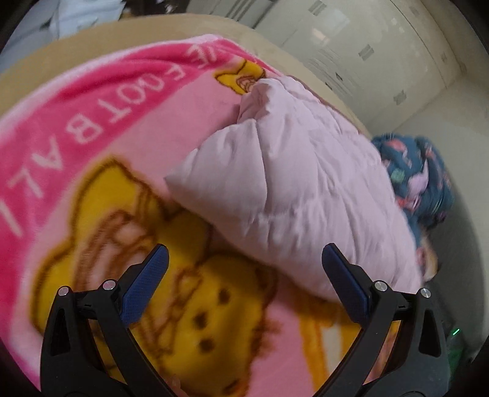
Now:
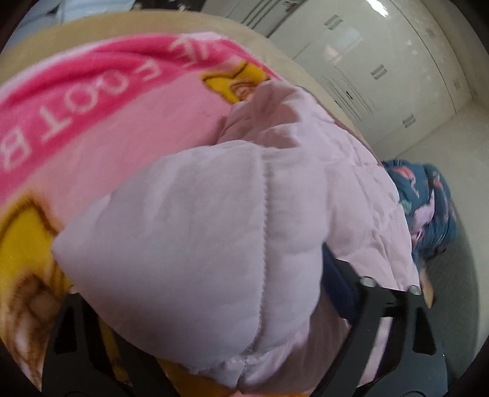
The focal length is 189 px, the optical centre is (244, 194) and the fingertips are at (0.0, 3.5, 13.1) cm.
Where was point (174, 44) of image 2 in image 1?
[190, 50]
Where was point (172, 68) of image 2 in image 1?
[191, 69]
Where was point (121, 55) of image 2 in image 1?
[150, 61]
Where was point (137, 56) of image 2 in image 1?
[163, 61]
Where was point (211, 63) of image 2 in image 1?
[220, 63]
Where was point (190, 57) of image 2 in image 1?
[203, 60]
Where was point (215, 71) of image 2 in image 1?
[224, 69]
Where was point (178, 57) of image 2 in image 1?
[193, 60]
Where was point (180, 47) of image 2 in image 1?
[195, 53]
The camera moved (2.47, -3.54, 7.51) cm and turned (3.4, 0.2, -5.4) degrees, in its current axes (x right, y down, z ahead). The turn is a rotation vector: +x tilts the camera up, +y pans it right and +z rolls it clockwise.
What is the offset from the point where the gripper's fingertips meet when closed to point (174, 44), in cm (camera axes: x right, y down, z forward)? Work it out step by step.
In image 1: (190, 50)
Lens distortion: too large to triangulate
Depth by eye ≈ 18.6 cm
Right of the camera ≈ -9.6 cm
Down from the camera ≈ -20.8 cm
From the fingertips = (right, down, depth) − fingertips = (-9.6, -20.8, 18.6) − (0.0, 3.5, 13.1) = (-9.6, -24.3, 5.5) cm
Between the fingers? no
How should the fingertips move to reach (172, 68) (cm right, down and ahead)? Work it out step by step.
In image 1: (191, 69)
Lens distortion: too large to triangulate
Depth by eye ≈ 19.3 cm
Right of the camera ≈ -9.4 cm
Down from the camera ≈ -16.4 cm
From the fingertips = (right, down, depth) − fingertips = (-9.4, -16.4, 19.3) − (0.0, 3.5, 13.1) = (-9.4, -19.9, 6.2) cm
Between the fingers? no
